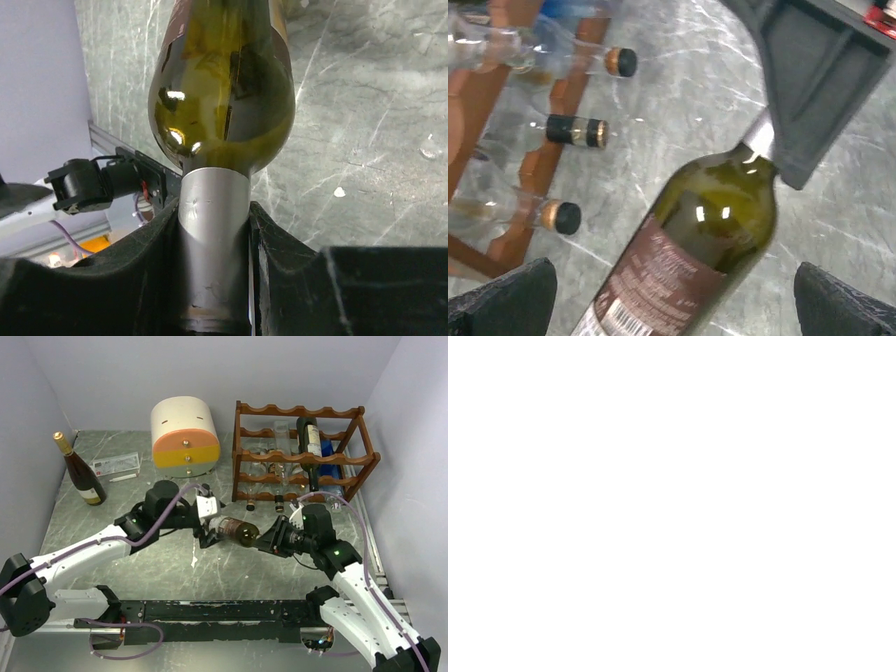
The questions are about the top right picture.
1. What distance is the bottle @ <669, 285> from the camera at?
A) 4 inches
B) 9 inches
B
